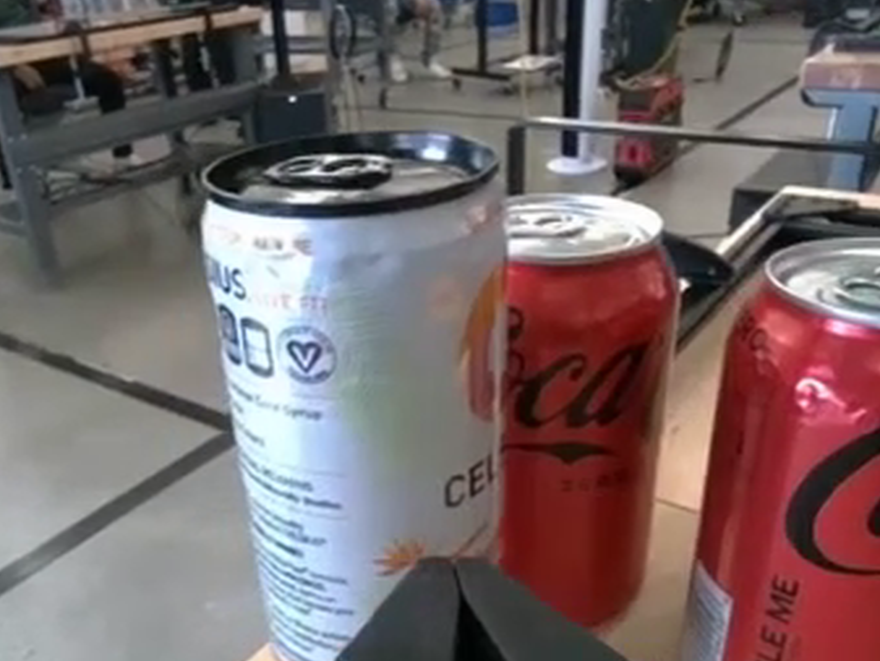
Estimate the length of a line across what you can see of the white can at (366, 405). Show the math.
Actual size ~ 5.1 cm
Opposite edges: (231, 413), (497, 399)
Apparent size = sqrt((497 - 231)**2 + (413 - 399)**2) = 266 px
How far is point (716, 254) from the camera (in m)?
0.562
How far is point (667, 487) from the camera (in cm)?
40.8
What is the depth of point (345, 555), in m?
0.167
